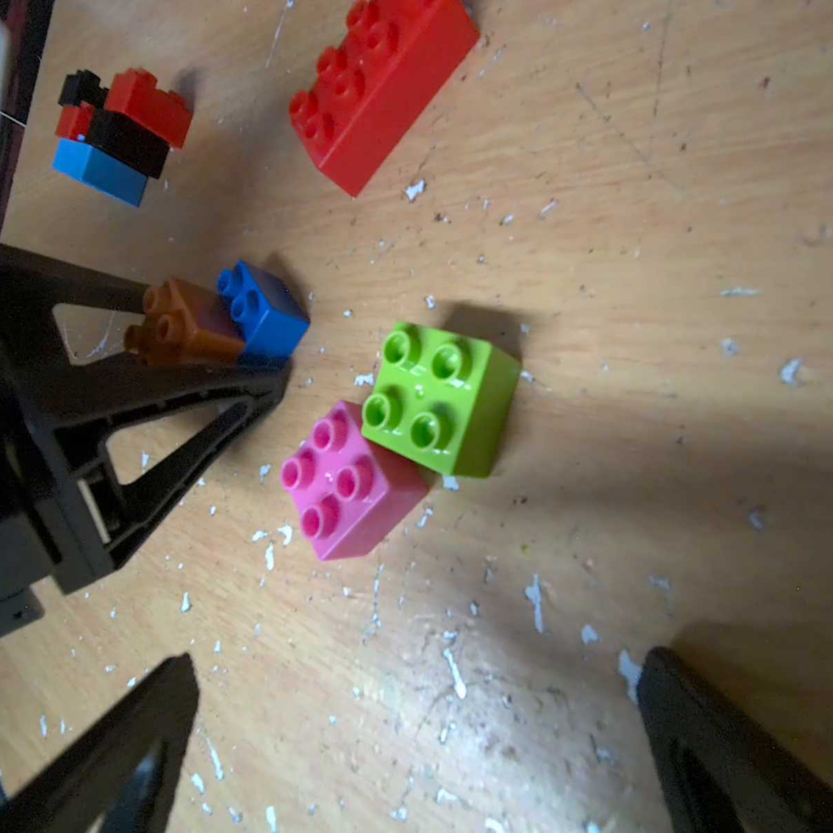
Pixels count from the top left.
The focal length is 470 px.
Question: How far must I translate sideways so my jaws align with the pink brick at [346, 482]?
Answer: 16 millimeters to the left, approximately.

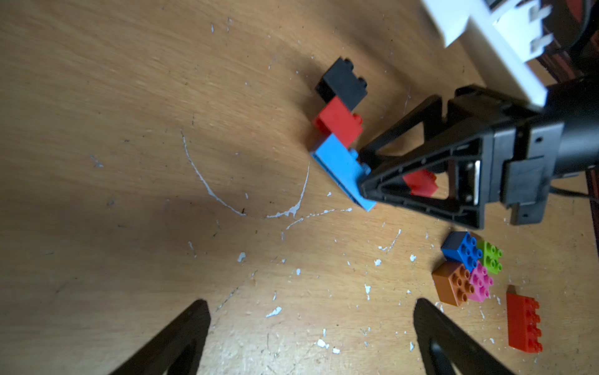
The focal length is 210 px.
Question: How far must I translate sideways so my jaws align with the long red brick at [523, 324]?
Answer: 285 millimeters to the right, approximately.

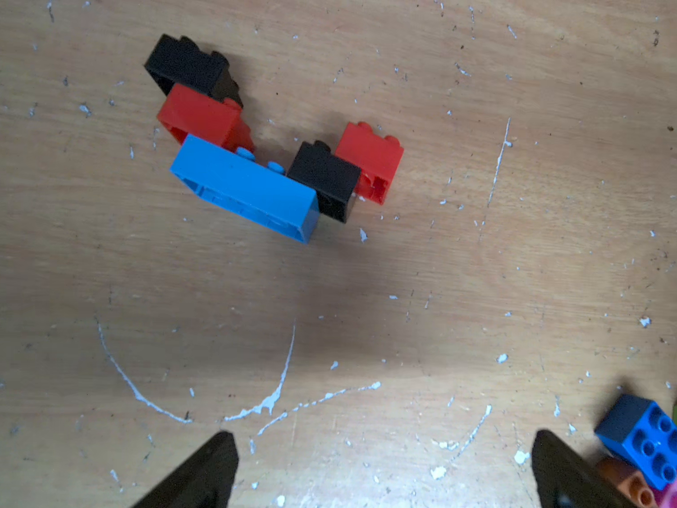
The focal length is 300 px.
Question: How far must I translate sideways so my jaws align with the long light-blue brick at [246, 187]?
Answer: 60 millimeters to the left, approximately.

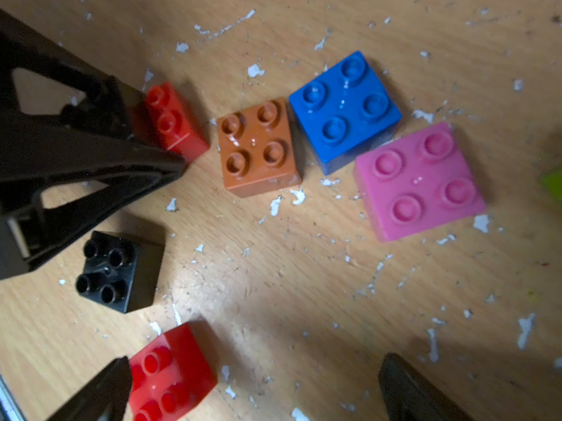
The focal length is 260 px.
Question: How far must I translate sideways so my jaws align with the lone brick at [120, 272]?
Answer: 62 millimeters to the left, approximately.

